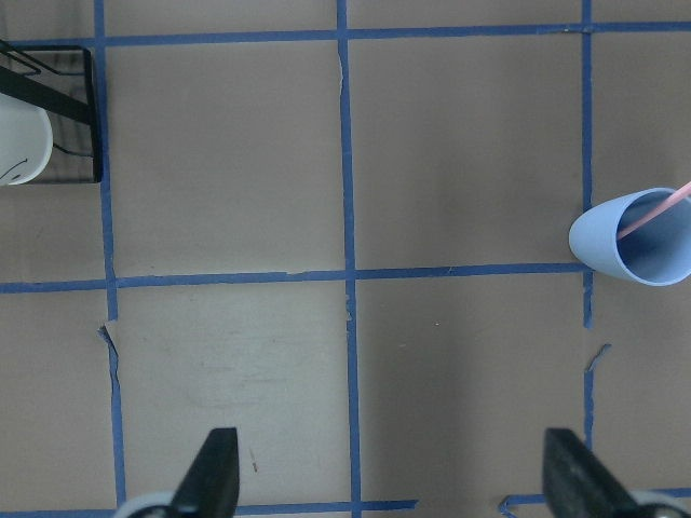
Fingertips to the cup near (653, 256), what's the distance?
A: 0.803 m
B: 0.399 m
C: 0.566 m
B

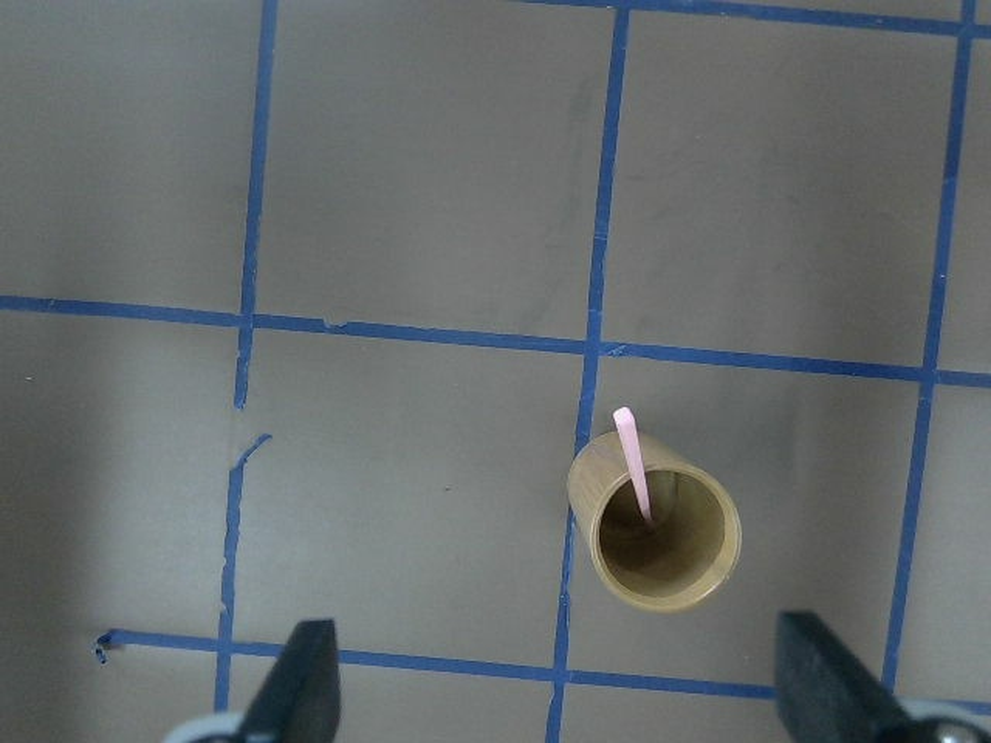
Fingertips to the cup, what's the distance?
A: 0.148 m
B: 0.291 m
B

